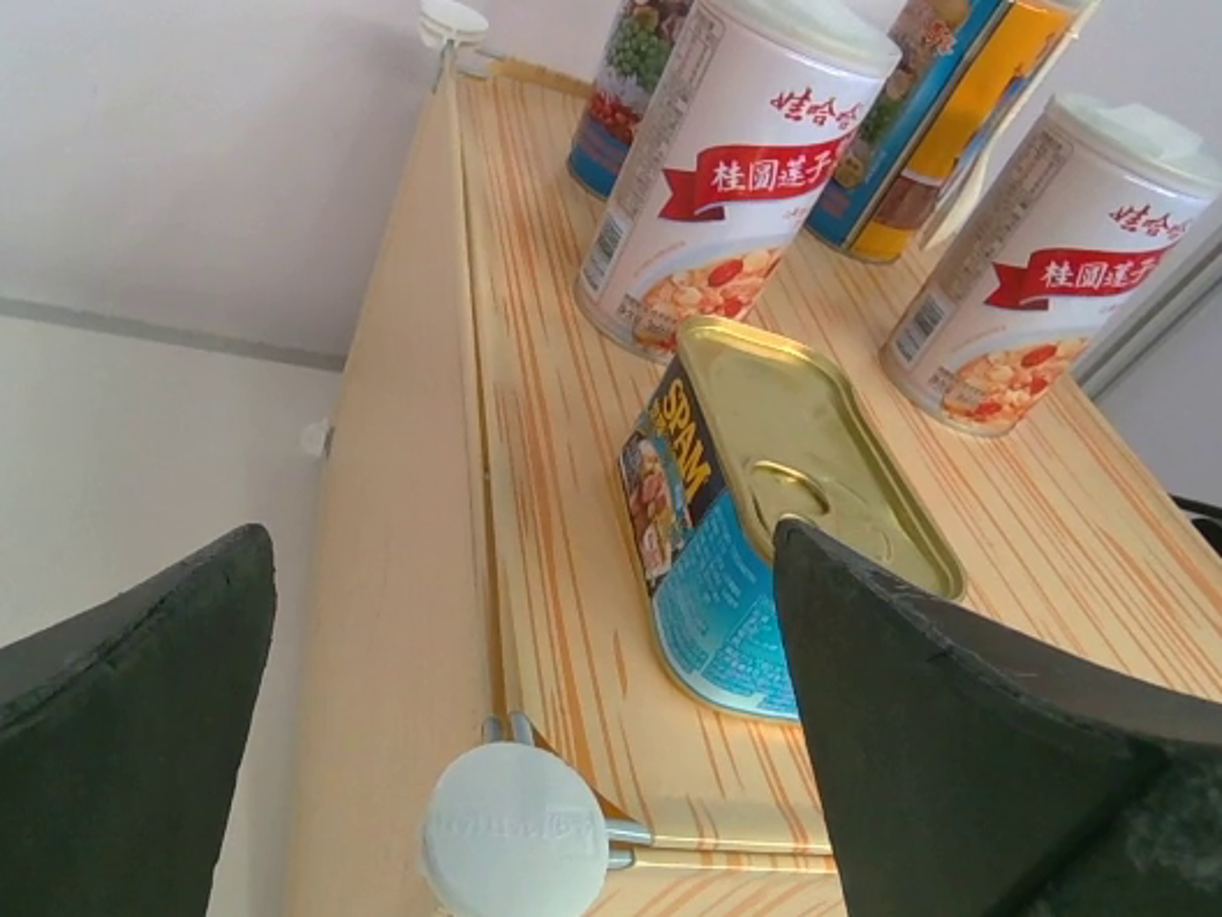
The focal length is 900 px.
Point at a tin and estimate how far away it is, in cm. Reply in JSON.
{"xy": [751, 436], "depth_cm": 21.9}
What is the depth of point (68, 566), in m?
0.512
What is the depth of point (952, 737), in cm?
8.6
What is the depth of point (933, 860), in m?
0.091
